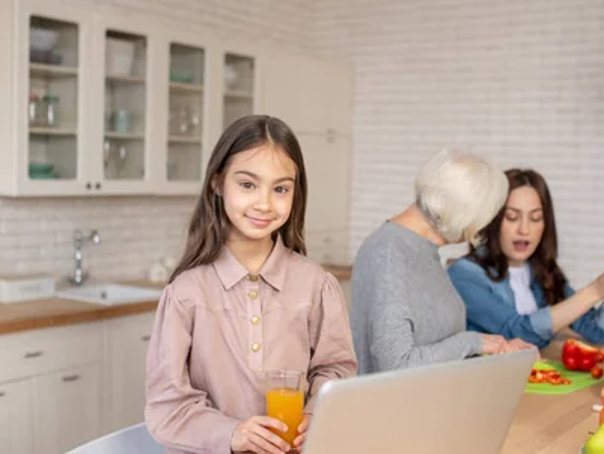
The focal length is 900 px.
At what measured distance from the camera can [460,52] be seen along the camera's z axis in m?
5.58

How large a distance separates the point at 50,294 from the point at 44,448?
747 mm

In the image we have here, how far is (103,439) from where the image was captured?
1.74m

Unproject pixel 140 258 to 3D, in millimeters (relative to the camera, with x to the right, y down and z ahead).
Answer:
(-892, 176, 4984)

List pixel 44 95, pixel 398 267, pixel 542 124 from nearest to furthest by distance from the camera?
pixel 398 267 → pixel 44 95 → pixel 542 124

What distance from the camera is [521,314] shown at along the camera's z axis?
9.94ft

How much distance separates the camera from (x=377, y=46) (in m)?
5.94

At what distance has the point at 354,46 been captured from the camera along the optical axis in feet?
19.8

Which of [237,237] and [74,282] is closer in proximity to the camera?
[237,237]

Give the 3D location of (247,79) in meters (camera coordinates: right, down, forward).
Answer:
(-0.31, -0.84, 5.12)

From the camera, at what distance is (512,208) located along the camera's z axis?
3.09m

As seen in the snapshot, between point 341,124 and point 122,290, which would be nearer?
point 122,290

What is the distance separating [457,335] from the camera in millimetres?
2478

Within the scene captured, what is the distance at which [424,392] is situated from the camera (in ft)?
3.96

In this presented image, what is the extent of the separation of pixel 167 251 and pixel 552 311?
9.05 ft

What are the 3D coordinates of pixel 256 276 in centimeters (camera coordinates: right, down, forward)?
(-10, 11, 195)

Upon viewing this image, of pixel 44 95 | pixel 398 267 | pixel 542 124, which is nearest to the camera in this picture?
pixel 398 267

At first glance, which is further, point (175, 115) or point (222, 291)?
point (175, 115)

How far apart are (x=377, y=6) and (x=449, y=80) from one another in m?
0.74

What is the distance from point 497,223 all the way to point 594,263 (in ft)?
7.28

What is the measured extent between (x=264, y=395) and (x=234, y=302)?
21 cm

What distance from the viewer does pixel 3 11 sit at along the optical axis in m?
3.86

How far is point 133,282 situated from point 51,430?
1.18 metres
